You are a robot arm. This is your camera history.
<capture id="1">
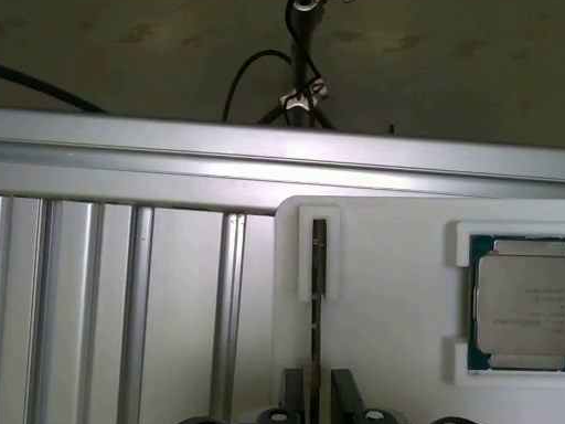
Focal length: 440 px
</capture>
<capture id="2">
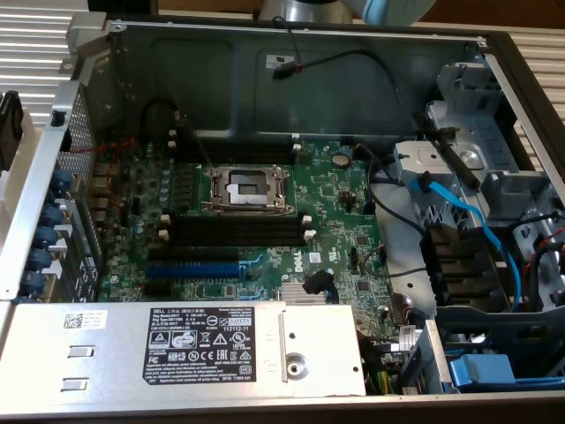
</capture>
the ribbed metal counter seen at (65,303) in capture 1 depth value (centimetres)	19
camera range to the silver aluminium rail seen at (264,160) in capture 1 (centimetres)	19
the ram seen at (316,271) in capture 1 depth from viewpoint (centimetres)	16
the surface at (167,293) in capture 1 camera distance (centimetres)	19
